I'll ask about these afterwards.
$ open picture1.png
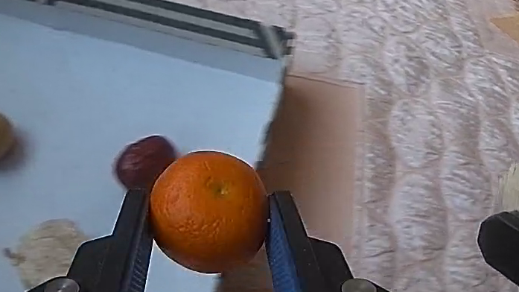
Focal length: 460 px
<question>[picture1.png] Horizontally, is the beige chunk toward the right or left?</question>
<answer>Left</answer>
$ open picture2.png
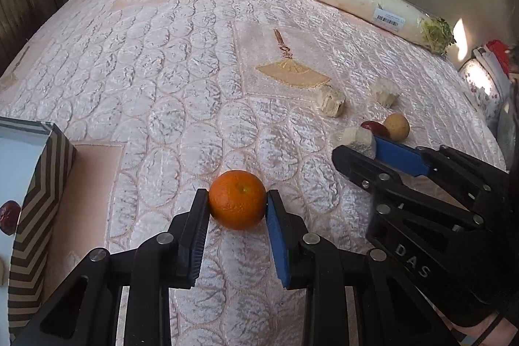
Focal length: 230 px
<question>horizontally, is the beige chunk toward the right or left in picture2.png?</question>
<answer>Right</answer>
